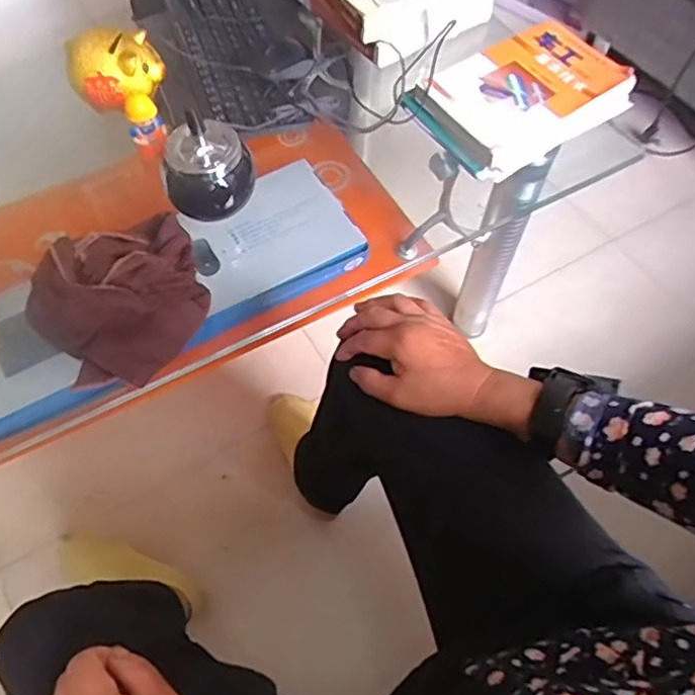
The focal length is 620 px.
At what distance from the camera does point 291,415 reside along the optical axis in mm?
1002

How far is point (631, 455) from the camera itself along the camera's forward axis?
454mm

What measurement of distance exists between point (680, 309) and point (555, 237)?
0.967ft

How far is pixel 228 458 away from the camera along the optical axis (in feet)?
3.310

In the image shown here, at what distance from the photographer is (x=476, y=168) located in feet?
2.482

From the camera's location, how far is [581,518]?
544mm

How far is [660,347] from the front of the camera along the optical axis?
4.171ft

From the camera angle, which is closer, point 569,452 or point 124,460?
point 569,452

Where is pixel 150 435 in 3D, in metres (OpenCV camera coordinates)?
(-0.329, 0.147, 1.003)

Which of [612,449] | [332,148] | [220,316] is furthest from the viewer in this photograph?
[332,148]

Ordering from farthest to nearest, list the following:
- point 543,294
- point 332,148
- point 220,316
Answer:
point 543,294 → point 332,148 → point 220,316

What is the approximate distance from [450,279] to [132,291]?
2.418 ft

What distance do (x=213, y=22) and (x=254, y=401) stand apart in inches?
23.43

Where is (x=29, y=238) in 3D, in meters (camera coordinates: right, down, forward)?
(-0.496, -0.170, 0.922)

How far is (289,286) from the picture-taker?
0.812 meters

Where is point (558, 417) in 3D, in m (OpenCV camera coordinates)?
(0.157, 0.052, 0.483)

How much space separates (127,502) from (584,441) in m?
0.780

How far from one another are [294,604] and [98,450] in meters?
0.413

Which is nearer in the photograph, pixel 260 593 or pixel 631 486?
pixel 631 486

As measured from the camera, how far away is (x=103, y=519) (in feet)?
3.262

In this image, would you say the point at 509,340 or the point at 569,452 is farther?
the point at 509,340

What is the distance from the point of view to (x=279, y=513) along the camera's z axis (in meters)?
1.016

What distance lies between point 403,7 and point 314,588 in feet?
2.881
